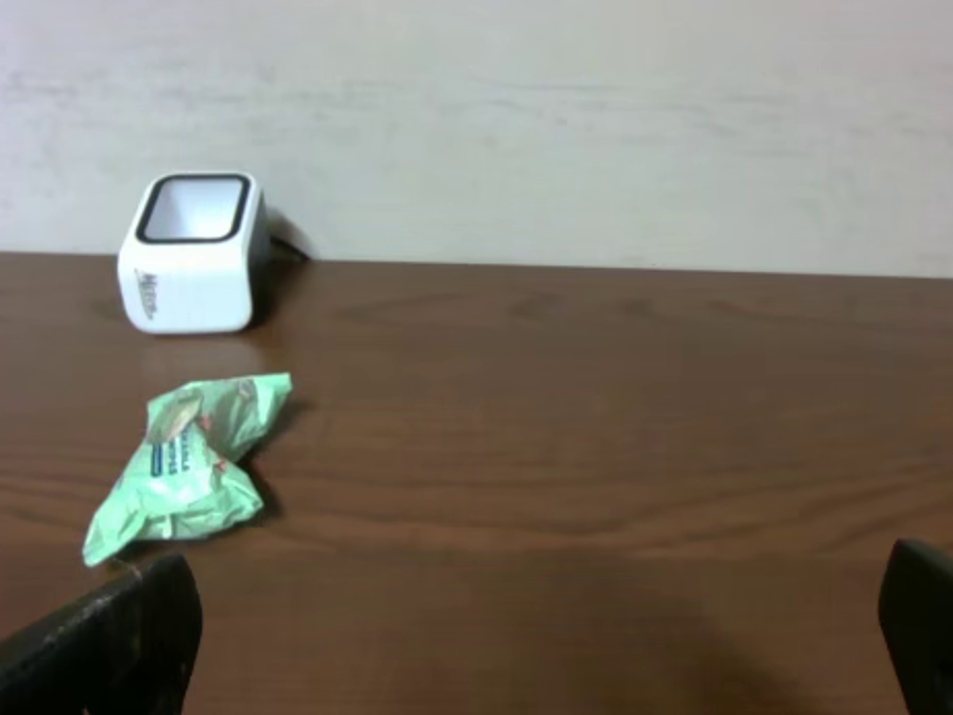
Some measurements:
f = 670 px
<question>If I wanted my jaws lined up with the snack bag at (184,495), how far would I slide sideways?</question>
<answer>6.2 inches to the left.</answer>
<question>In gripper-forward terms, how far away is the snack bag from the tips?</question>
<answer>Approximately 7.0 inches.</answer>
